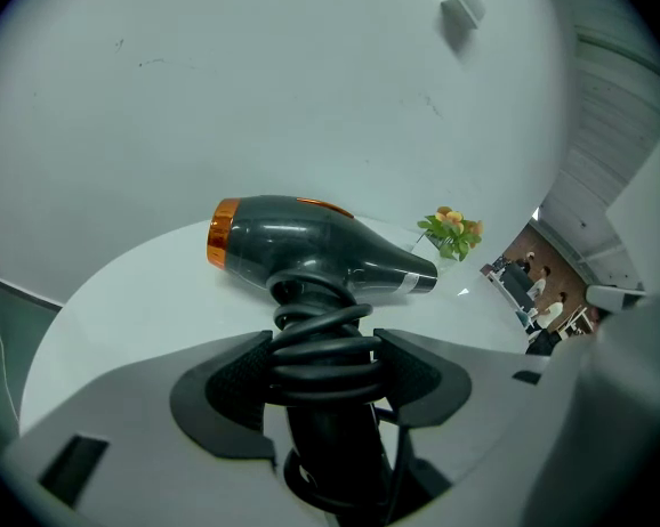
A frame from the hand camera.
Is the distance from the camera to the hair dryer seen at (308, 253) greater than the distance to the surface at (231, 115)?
no

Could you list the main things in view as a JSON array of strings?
["hair dryer", "coiled cord", "white table", "flowers with green leaves", "gripper jaws", "wall", "people in the background"]

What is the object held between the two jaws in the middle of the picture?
It is a dark hair dryer with its cord wrapped around the handle.

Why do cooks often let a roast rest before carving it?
Resting helps the meat hold on to its juices when it is cut.

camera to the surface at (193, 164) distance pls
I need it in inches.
8.3in

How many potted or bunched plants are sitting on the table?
There is one small plant on the table.

